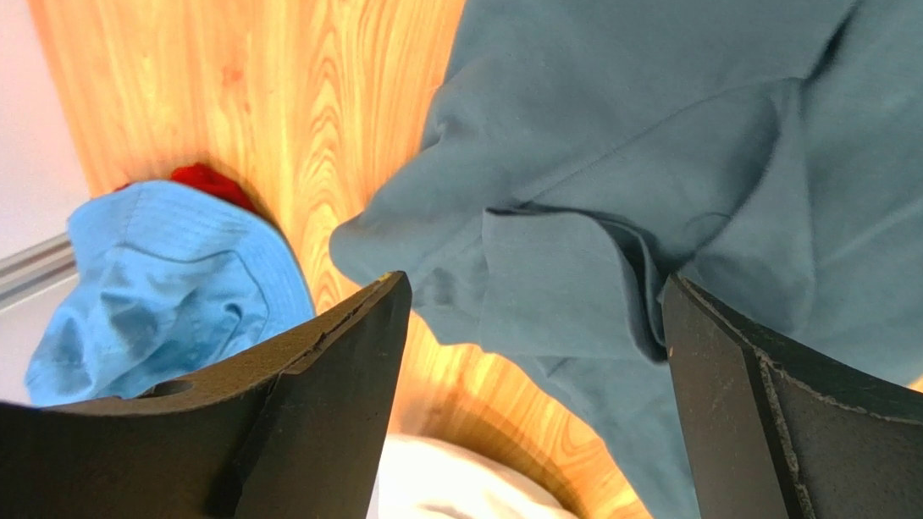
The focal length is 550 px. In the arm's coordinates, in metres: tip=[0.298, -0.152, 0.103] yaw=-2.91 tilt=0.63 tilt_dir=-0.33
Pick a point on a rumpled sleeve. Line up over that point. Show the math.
Rumpled sleeve: pixel (562, 290)
Going straight down, the gripper lands at: (647, 178)
Offset right in the image ~ -0.027 m
Offset up in the image ~ -0.056 m
Image right, in the arm's axes = (cos(yaw), sin(yaw)) = (cos(-2.91), sin(-2.91)) = (-0.973, -0.230)
Image up, in the arm's axes = (-sin(yaw), cos(yaw)) = (0.230, -0.973)
Move = offset right * image right + offset up * image up = -0.027 * (-0.973, -0.230) + (-0.056) * (0.230, -0.973) = (0.013, 0.061) m
Target = tip + move = (0.298, -0.152) + (0.013, 0.061) = (0.311, -0.091) m
Length of the move = sqrt(0.013**2 + 0.061**2) = 0.062 m
Lined up to begin with (within 0.02 m)? 0.062 >= 0.02, so no
